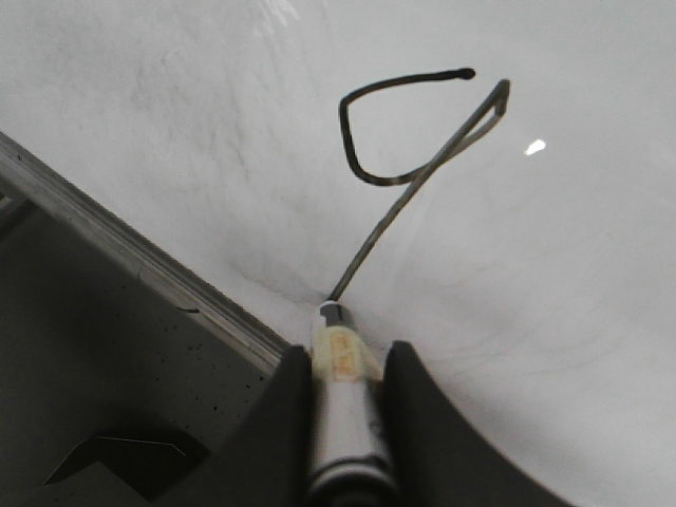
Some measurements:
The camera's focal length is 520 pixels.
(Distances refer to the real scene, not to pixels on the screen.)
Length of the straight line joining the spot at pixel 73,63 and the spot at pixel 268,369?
0.158m
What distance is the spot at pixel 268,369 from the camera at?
0.221m
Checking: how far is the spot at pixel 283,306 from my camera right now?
0.218m
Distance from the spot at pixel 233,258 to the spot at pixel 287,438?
0.152m
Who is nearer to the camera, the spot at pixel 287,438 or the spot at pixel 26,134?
the spot at pixel 287,438
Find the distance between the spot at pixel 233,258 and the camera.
0.222m
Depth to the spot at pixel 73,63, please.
0.228m
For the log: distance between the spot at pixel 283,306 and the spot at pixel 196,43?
0.110m
